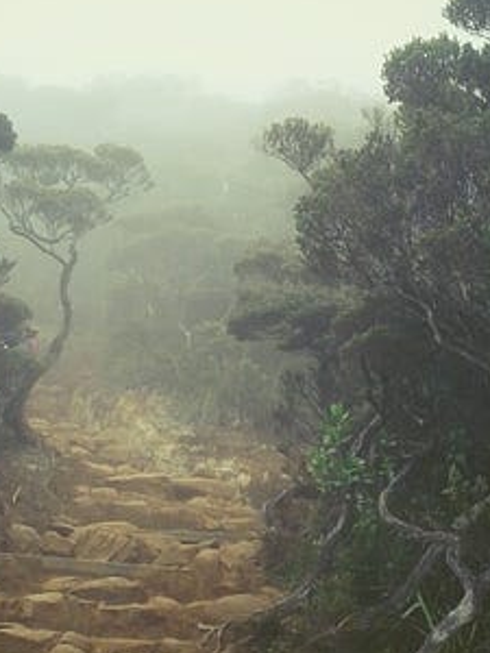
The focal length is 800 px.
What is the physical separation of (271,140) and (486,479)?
535 cm

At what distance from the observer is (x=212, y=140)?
39.8 metres

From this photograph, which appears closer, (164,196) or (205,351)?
(205,351)

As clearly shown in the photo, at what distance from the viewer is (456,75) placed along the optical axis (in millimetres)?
10469

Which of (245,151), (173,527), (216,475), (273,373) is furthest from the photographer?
(245,151)

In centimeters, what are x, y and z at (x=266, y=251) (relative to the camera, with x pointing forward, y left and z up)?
(1501, -37, 135)

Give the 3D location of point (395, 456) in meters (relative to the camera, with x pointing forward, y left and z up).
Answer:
(8.67, -1.61, -1.41)

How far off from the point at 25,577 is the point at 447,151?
22.9 feet

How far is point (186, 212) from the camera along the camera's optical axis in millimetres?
27294

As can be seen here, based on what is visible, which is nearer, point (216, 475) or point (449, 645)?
point (449, 645)

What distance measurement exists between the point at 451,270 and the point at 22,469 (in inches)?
331

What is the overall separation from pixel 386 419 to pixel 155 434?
944 cm

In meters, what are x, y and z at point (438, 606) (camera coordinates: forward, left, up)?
(6.73, -1.64, -2.39)

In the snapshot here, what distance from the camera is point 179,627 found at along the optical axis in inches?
333

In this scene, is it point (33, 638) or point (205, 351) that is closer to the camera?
point (33, 638)

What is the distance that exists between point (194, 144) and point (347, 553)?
3343 cm

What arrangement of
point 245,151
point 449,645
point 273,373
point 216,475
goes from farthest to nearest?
1. point 245,151
2. point 273,373
3. point 216,475
4. point 449,645

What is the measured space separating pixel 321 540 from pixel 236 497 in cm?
462

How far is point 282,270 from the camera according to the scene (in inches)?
577

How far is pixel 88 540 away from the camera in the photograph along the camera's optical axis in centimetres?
1071

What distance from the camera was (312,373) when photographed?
11.8 meters

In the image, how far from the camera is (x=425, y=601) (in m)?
6.83

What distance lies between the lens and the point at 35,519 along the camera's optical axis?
11.7 metres
